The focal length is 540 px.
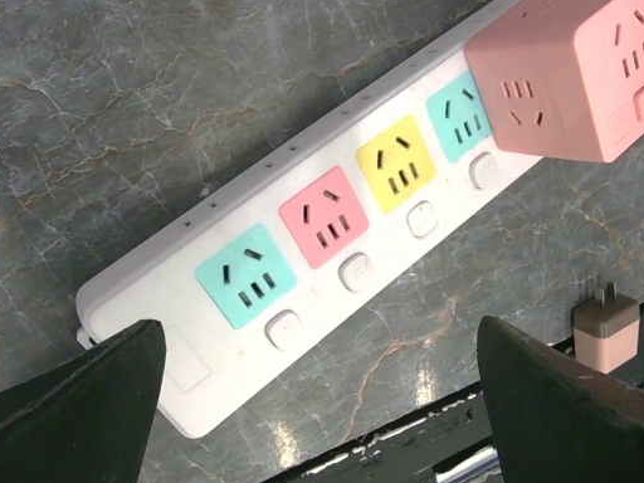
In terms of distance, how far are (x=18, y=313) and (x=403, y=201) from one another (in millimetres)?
169

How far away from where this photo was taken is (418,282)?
0.306 m

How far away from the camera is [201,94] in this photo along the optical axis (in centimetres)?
22.8

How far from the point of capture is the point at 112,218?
8.78 inches

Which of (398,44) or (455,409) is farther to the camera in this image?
(455,409)

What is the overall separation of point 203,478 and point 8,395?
0.662 feet

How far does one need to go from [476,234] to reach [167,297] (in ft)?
0.614

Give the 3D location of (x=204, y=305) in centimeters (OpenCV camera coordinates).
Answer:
(-4.7, 2.5, 21.6)

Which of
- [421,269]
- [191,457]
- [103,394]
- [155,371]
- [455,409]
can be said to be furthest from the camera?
[455,409]

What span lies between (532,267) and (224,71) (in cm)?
22.9

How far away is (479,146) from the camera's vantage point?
26.5 centimetres

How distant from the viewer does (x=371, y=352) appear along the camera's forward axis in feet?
0.992

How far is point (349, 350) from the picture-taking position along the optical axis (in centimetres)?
29.5

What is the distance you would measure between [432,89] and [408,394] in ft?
0.583

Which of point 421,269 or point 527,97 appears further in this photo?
point 421,269

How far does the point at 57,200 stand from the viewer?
212mm

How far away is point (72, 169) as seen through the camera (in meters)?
0.212

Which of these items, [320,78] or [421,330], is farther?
[421,330]

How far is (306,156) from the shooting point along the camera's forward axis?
0.224 metres

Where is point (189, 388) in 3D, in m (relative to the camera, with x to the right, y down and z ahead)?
(-0.055, 0.060, 0.222)

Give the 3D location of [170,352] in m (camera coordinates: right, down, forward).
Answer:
(-0.060, 0.044, 0.214)

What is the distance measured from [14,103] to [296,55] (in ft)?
0.375

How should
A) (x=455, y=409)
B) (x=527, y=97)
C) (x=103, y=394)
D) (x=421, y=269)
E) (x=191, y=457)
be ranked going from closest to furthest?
(x=103, y=394) < (x=527, y=97) < (x=191, y=457) < (x=421, y=269) < (x=455, y=409)
